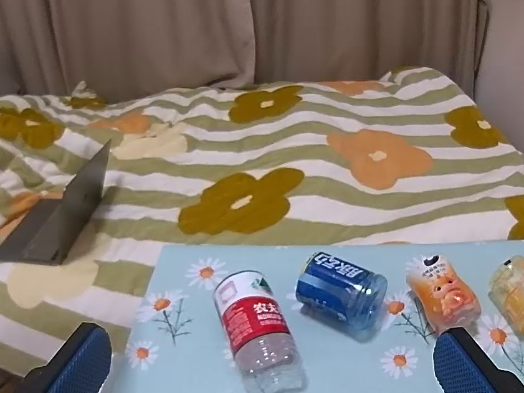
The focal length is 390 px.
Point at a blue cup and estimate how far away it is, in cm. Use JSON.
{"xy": [339, 289], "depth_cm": 38.4}
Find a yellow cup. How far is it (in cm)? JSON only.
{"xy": [523, 298], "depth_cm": 35.5}
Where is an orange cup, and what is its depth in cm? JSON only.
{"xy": [442, 298], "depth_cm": 36.6}
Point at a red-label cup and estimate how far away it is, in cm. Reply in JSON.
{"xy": [257, 329], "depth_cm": 34.8}
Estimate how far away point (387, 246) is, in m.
0.501
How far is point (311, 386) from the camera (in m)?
0.358
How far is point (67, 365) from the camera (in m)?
0.082
